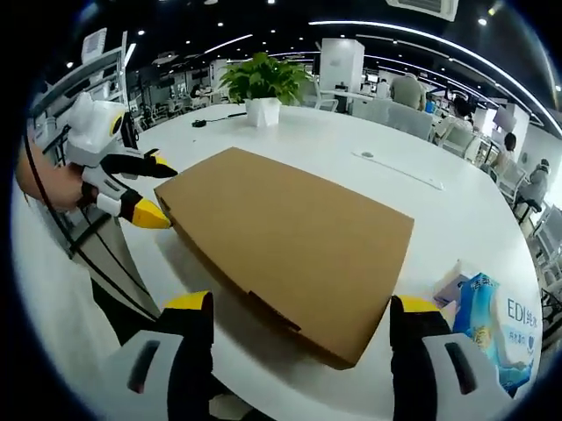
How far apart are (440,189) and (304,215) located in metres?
0.472

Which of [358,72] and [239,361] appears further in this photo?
[358,72]

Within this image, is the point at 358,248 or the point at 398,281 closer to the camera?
the point at 358,248

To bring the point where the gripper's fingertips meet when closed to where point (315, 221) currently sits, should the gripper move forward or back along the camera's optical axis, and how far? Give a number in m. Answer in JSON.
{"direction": "forward", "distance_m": 0.023}

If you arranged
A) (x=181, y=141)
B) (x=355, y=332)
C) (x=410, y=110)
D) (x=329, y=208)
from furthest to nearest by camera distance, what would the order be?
(x=410, y=110) > (x=181, y=141) > (x=329, y=208) > (x=355, y=332)

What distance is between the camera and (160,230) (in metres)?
0.270

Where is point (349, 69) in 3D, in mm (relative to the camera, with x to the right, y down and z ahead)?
(1481, -3845, 3642)

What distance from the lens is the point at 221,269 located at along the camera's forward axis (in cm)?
11.9

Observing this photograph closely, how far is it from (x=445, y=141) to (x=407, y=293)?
8.059 feet

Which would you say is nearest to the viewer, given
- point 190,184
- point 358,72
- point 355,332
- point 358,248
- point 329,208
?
point 355,332

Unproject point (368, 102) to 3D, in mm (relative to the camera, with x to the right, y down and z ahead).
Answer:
(1186, -1795, 2395)

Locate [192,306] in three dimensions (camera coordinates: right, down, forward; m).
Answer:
(-0.057, 0.052, 0.083)

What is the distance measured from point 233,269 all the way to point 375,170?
1.428ft

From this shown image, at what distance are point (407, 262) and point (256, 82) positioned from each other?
679 mm

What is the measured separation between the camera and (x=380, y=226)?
146mm

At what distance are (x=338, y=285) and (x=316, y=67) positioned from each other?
621.8 centimetres

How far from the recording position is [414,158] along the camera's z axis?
545 millimetres

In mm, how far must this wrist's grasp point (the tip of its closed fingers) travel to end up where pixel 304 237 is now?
40

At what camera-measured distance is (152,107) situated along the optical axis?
11.262ft

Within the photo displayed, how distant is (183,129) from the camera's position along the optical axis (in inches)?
31.66

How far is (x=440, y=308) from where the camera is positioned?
0.555 ft

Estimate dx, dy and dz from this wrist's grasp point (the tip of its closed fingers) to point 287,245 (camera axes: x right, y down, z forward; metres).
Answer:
(-0.016, -0.033, 0.007)

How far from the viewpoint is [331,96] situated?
2.978 m

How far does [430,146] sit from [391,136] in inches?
10.04

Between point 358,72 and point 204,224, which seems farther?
point 358,72

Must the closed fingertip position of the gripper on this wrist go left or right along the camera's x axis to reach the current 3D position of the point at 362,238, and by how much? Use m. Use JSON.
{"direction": "right", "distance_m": 0.042}

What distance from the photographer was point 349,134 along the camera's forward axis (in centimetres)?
66.2
